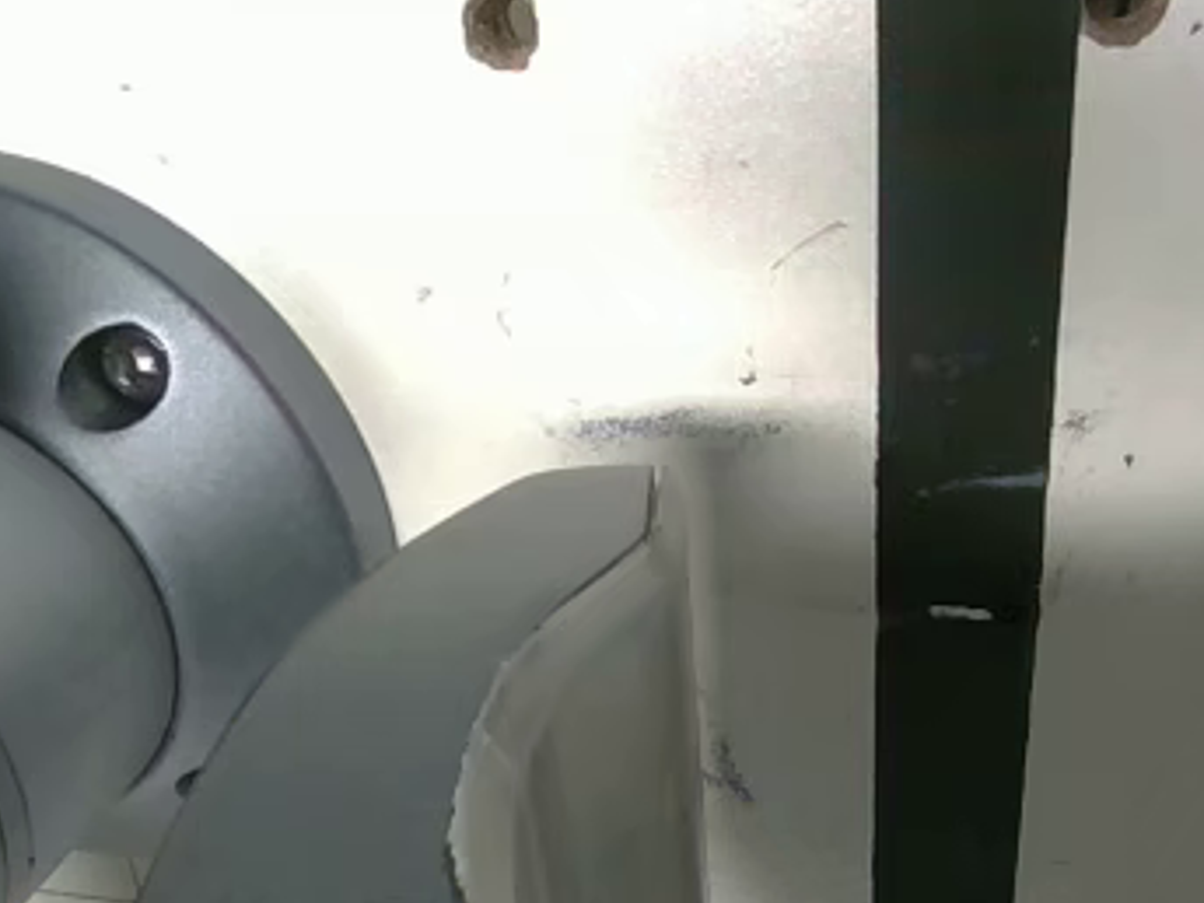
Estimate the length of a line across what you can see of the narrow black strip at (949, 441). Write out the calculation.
Actual span ≈ 1.9 cm
Endpoints: (878, 437), (1046, 448)
Span in the image = √((1046 − 878)² + (448 − 437)²) = 168 px
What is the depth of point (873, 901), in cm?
20.0
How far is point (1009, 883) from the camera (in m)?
0.193
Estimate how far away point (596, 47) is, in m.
0.146
